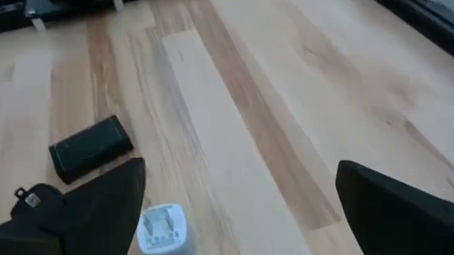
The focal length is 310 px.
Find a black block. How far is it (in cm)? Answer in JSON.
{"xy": [89, 148], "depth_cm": 25.5}
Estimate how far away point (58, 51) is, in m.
0.375
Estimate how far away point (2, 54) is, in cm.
38.3
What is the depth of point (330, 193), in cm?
22.8
